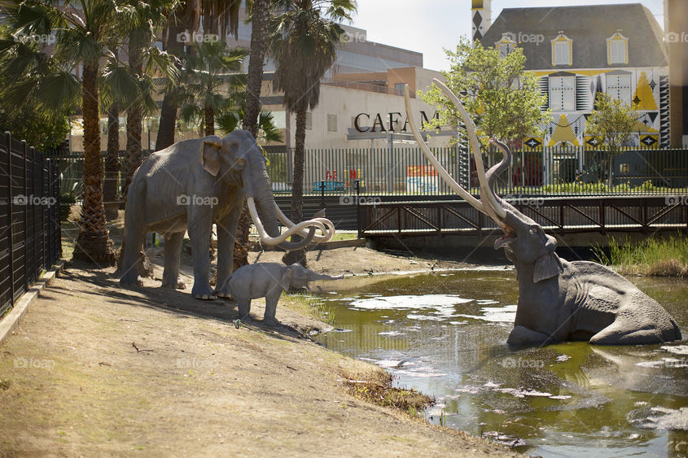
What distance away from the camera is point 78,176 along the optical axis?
29356 mm

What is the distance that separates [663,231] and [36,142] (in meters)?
19.1

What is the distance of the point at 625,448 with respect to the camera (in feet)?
18.3

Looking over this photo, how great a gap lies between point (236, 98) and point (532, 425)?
17.9 m

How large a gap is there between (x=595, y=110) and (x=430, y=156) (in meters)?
36.5

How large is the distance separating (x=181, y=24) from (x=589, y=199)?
1278cm

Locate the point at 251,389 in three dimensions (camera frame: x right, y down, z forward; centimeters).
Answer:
(-68, 119, 593)

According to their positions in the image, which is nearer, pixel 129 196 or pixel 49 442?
pixel 49 442

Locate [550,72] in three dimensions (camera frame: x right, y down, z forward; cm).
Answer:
(1226, -926, 4721)

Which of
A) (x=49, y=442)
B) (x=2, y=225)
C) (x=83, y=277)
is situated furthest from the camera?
(x=83, y=277)

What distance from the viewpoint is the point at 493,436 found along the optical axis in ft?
19.4

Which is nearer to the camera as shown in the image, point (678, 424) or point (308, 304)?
point (678, 424)

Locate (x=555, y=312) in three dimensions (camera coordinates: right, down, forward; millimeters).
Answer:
(2428, 962, 9177)

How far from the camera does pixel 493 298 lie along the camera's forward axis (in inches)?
537

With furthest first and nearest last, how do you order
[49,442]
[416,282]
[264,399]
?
[416,282] > [264,399] > [49,442]

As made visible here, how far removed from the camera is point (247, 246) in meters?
15.4

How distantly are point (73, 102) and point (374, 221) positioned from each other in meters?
9.88

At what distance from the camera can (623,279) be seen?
31.1ft

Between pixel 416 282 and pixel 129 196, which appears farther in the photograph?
pixel 416 282

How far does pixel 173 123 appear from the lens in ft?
76.7

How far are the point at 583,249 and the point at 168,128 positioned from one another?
39.8 feet

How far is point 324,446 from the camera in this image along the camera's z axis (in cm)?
465

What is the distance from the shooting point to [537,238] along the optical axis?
9118 mm
